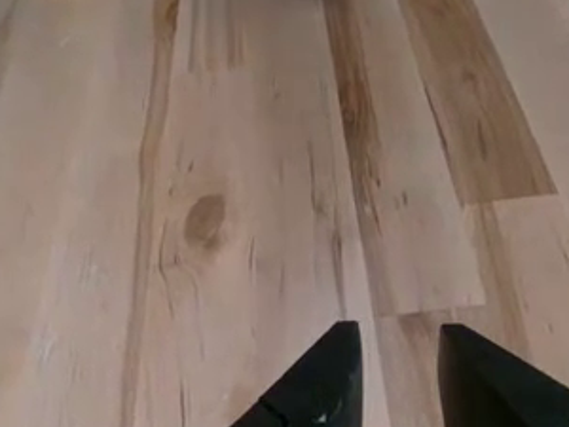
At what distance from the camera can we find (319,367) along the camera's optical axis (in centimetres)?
8.4

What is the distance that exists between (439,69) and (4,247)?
8.97 inches

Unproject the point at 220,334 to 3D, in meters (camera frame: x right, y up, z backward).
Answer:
(-0.024, -0.047, -0.237)

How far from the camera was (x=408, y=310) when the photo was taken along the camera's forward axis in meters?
0.232

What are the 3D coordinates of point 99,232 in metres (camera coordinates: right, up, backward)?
(-0.080, -0.009, -0.281)

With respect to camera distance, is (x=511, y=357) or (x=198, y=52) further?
(x=198, y=52)

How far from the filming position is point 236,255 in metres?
0.261

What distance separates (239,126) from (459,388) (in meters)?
0.243

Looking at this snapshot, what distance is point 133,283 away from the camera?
259 millimetres

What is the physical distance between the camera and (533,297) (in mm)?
227

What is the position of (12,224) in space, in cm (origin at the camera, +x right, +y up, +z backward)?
(-12.1, -0.6, -29.0)

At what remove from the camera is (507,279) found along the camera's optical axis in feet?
0.769

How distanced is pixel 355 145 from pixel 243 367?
0.404ft

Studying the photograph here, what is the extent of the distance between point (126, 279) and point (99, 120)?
10.7cm

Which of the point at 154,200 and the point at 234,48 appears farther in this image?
the point at 234,48

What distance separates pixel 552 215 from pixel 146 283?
6.80 inches

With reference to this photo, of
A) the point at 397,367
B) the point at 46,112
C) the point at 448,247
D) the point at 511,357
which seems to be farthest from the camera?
the point at 46,112

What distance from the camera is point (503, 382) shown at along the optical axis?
2.99 inches

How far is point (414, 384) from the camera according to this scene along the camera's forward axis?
21.2cm

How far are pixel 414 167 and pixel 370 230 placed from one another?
0.136 feet

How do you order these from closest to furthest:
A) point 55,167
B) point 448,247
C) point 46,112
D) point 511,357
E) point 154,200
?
1. point 511,357
2. point 448,247
3. point 154,200
4. point 55,167
5. point 46,112

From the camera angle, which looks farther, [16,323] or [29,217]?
[29,217]

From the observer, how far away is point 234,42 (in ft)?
1.193
